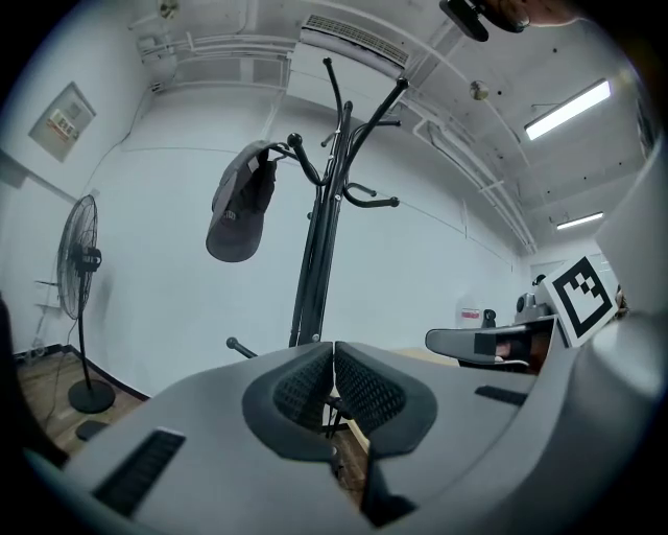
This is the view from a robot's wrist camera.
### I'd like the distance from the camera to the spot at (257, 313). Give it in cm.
~99 centimeters

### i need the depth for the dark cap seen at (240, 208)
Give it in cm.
~34 centimeters

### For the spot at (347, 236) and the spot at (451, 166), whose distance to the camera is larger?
The spot at (451, 166)

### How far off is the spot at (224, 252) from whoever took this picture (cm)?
~27 centimeters

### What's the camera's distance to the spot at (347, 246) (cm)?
~130 centimeters

